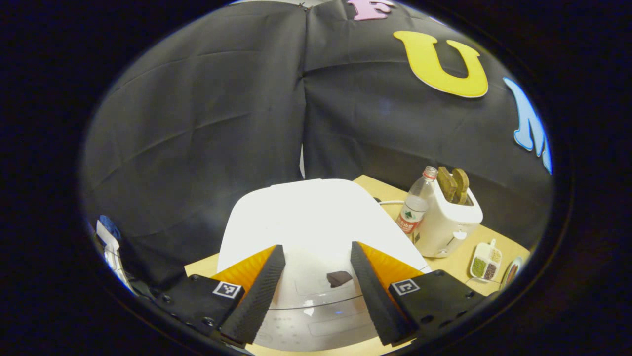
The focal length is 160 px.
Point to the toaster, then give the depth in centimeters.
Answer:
(447, 222), 26.4 centimeters

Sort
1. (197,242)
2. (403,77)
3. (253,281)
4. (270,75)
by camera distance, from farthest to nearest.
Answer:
(197,242)
(270,75)
(403,77)
(253,281)

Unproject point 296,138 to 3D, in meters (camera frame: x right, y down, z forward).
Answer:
(-0.082, -0.208, 0.638)

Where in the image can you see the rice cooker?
(316, 222)

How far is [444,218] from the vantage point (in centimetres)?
26.7

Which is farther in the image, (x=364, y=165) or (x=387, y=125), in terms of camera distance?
(x=364, y=165)

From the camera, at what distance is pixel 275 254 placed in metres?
0.12

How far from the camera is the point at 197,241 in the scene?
48.8 cm

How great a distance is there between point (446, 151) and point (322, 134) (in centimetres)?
53.3

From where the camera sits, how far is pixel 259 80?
408mm

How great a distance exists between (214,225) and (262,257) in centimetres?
56.2

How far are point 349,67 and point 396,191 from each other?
578 mm

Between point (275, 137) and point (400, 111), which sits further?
point (275, 137)

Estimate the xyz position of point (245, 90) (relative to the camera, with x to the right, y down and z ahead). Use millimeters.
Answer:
(-230, -337, 394)

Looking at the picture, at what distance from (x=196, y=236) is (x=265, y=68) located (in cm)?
77.7

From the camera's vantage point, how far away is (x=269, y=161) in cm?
58.8

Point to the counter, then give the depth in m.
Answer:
(380, 190), 0.605 m

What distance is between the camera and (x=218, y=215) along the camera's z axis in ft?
1.72

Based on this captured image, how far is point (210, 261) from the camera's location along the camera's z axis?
1.236 feet

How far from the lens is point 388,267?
91mm
